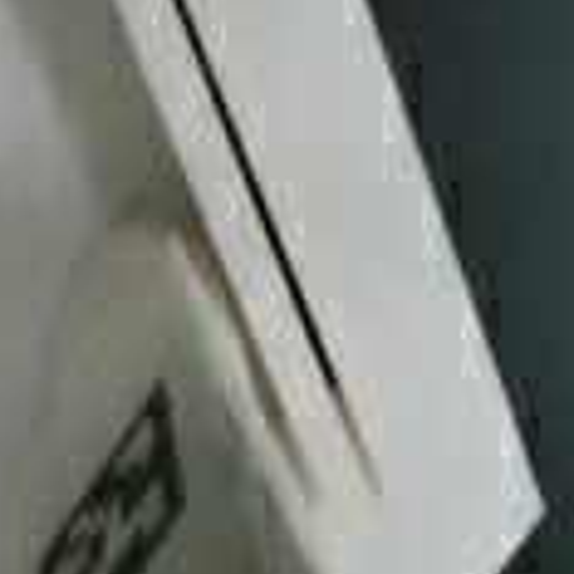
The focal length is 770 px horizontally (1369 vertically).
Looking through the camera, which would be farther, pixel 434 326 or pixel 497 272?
pixel 497 272

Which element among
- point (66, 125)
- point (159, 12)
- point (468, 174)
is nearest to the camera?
point (159, 12)

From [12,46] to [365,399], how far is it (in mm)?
67

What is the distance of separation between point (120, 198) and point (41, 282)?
0.054 feet

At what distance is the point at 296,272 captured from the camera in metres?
0.118

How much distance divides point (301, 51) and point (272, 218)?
0.014m

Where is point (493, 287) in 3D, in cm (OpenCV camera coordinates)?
(4.0, 0.0, 15.9)

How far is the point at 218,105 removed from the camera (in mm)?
112

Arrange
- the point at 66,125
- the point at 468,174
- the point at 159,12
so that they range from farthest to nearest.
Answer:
the point at 468,174 → the point at 66,125 → the point at 159,12

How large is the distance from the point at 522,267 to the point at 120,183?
7.9 cm

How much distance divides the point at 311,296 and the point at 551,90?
6.2 centimetres

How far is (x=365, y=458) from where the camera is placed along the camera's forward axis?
0.126 m

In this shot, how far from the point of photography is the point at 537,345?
0.535ft

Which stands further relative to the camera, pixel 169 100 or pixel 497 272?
pixel 497 272

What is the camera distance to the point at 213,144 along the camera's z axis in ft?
0.369

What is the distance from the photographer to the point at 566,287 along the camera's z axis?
162 millimetres

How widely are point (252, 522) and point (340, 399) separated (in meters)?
0.049

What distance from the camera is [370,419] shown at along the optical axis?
0.125 meters

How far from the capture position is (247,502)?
0.078 m

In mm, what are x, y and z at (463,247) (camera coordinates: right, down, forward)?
(34, -4, 156)

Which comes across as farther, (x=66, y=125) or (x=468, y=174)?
(x=468, y=174)

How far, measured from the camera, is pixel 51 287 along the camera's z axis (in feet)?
0.446

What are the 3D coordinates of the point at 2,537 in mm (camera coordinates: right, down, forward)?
(-54, 27, 141)
